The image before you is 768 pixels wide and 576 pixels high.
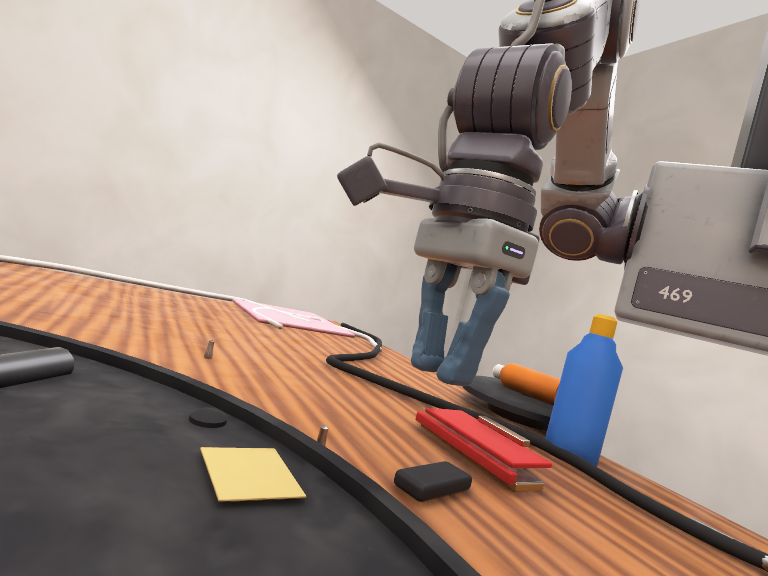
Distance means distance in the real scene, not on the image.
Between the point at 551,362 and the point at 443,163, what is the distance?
2.625 meters

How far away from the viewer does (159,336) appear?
1.853 feet

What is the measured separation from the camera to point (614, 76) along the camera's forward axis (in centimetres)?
51.8

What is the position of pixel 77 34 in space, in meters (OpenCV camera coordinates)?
(-1.395, -1.154, 2.075)

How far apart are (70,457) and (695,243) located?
0.641 m

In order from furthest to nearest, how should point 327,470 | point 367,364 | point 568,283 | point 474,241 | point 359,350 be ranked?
point 568,283
point 359,350
point 367,364
point 474,241
point 327,470

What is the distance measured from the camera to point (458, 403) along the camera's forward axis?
1.995ft

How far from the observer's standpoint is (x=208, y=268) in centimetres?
250.3

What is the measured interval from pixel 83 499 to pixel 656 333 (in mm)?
2529

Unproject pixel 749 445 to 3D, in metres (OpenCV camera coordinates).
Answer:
(1.483, 0.639, 1.849)

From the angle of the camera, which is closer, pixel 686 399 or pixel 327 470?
pixel 327 470

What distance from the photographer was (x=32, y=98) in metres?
2.028

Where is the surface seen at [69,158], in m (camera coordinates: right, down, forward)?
(-1.467, -0.604, 2.125)

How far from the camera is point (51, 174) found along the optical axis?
2100mm

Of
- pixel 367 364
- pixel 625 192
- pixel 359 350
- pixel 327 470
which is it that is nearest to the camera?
pixel 327 470

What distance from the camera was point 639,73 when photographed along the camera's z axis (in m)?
2.600

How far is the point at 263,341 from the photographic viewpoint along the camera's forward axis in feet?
2.272

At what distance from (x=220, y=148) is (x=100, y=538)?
2559mm

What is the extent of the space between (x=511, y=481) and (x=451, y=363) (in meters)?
0.134

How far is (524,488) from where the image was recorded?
36.1 cm

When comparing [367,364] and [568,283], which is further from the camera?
[568,283]

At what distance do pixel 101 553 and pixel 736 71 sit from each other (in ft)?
9.552
